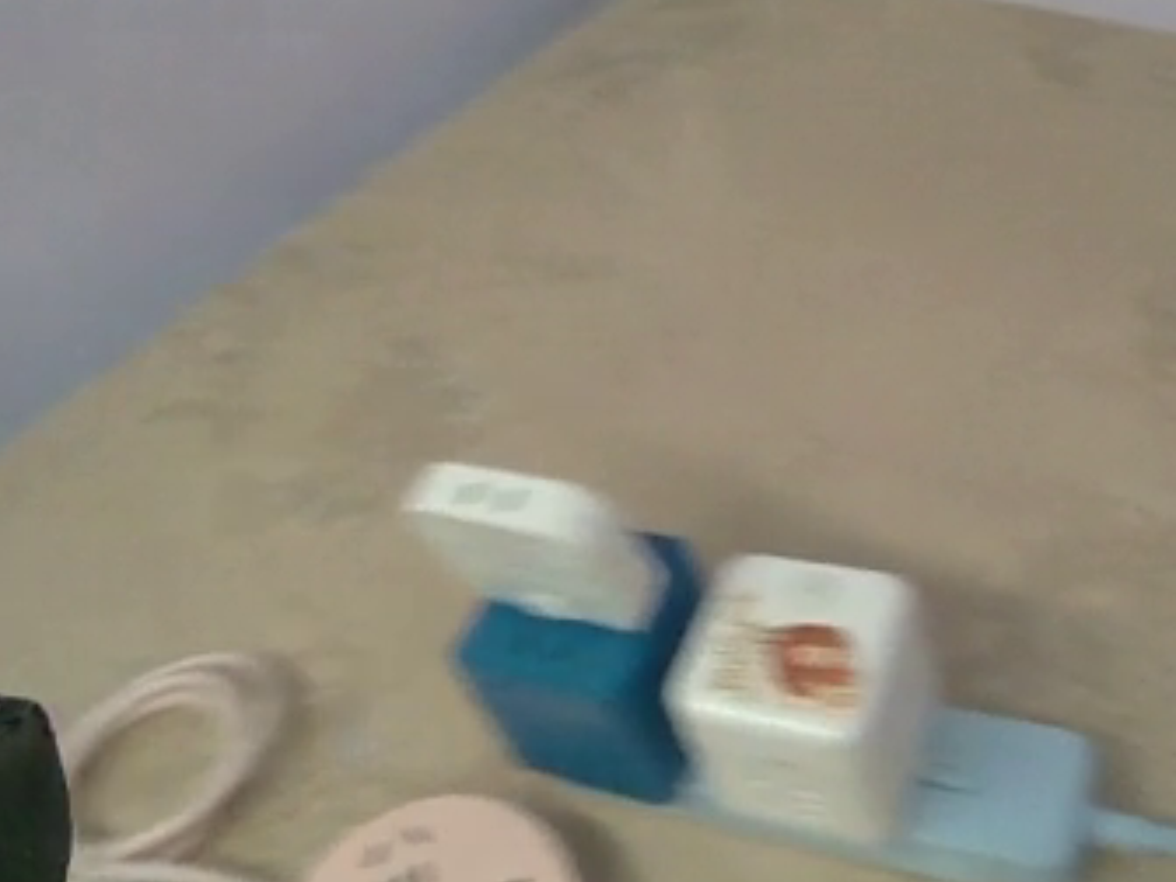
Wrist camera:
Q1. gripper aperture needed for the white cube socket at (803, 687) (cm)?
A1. Somewhere near 7.4 cm.

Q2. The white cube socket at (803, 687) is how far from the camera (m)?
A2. About 0.364 m from the camera.

